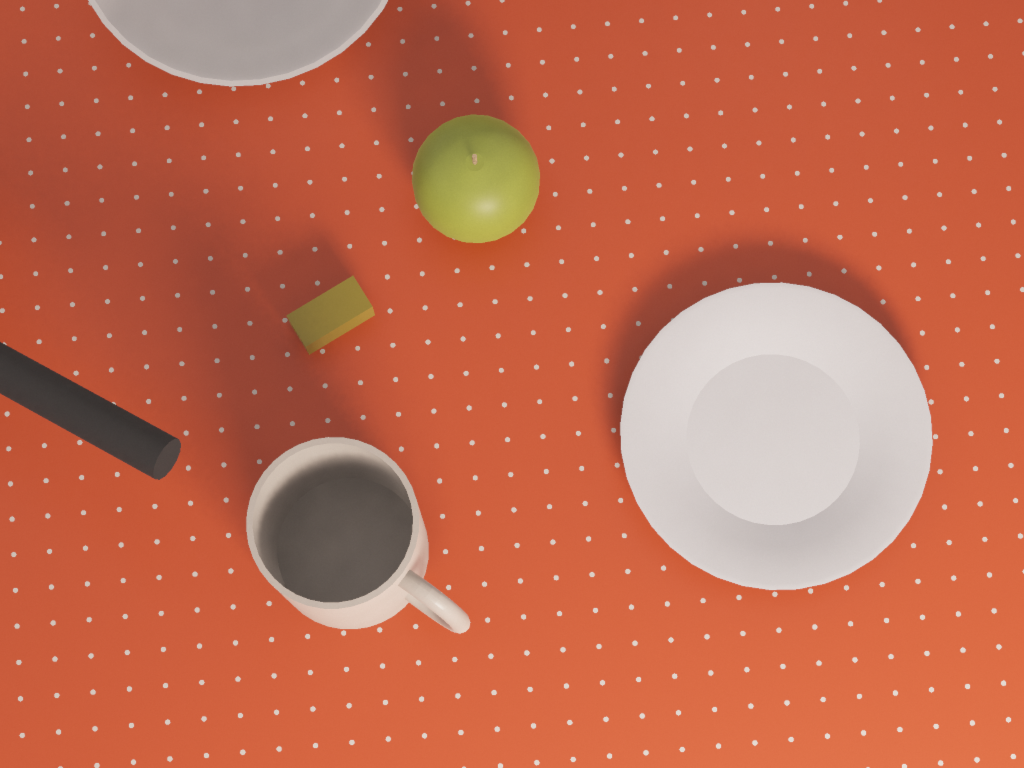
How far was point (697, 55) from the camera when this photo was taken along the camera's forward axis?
121.0 centimetres

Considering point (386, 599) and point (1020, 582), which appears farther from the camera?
point (1020, 582)

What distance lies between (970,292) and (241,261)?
1.273 ft

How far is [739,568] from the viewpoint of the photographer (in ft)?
3.739

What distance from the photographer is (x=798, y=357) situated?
1.173 metres

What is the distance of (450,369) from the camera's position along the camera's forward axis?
1177 millimetres

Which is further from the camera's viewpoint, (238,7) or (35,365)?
(238,7)

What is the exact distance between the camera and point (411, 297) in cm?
118.4

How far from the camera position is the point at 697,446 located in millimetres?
1164

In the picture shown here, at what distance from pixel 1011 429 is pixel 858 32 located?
23.1cm

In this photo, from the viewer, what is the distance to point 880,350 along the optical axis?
1.161 metres

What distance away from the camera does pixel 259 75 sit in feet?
3.850

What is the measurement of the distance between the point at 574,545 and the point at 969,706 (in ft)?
0.716

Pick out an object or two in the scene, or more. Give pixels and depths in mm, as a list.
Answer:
- block (331,315): 1162 mm
- mug (344,536): 1156 mm

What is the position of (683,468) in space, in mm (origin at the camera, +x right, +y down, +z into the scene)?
(89, 44, 1160)

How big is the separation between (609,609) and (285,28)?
1.176ft

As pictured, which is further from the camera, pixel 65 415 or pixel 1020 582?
pixel 1020 582

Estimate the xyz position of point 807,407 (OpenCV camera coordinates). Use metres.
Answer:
(0.155, 0.012, 1.168)
